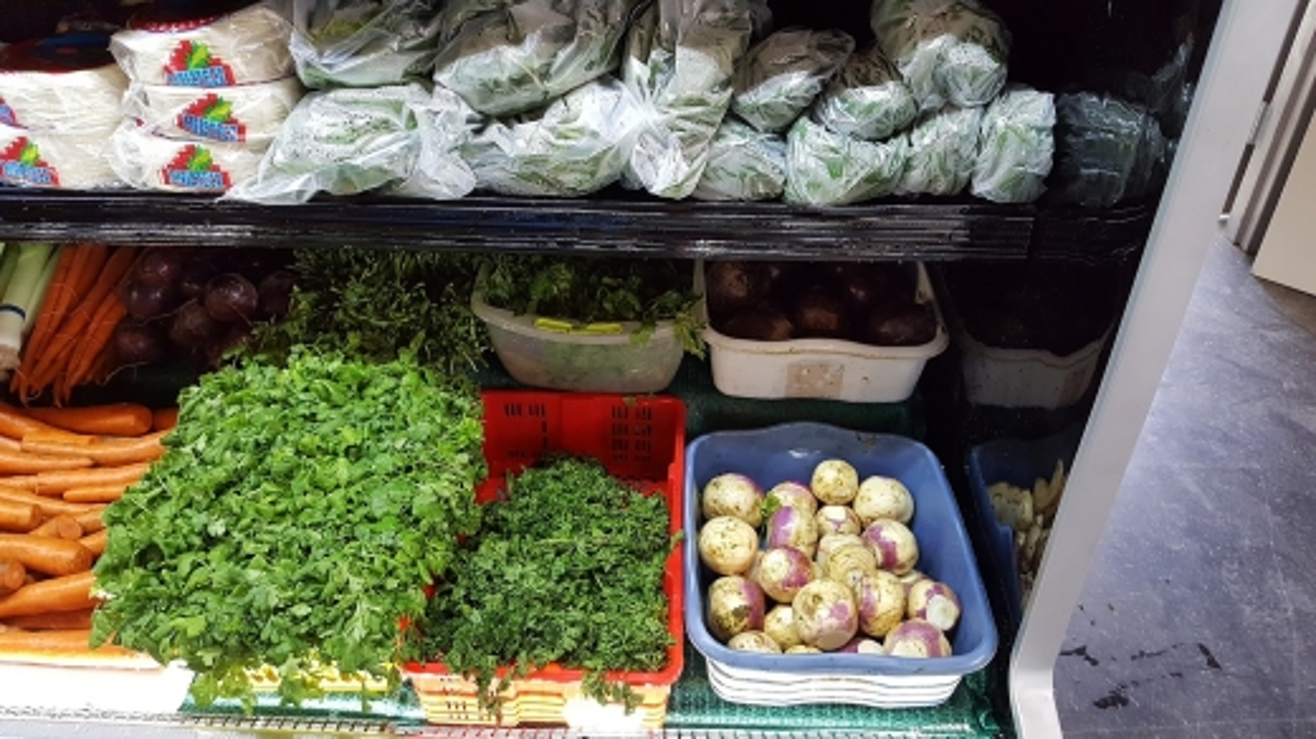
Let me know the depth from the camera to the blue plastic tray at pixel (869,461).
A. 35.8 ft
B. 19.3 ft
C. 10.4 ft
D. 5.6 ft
D
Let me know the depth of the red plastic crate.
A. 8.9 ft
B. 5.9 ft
B
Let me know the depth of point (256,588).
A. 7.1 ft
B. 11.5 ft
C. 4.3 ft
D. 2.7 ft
C
